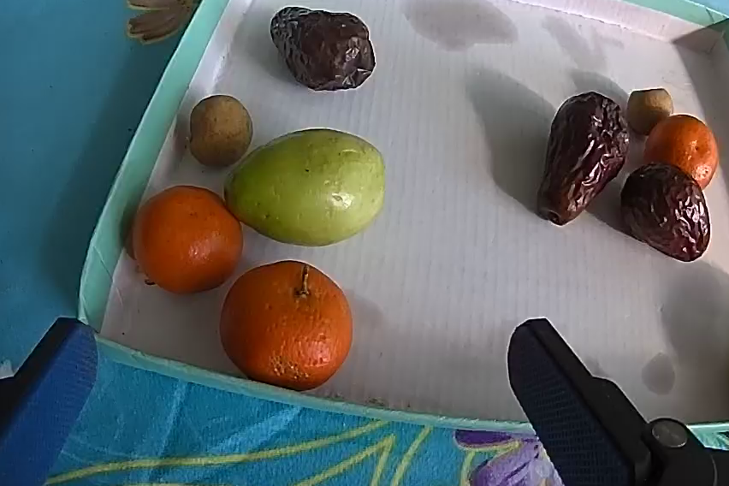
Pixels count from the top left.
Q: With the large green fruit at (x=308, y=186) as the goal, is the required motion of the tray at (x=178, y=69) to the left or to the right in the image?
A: right
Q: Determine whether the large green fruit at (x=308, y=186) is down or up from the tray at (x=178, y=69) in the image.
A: down
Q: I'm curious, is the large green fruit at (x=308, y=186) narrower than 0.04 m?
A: no
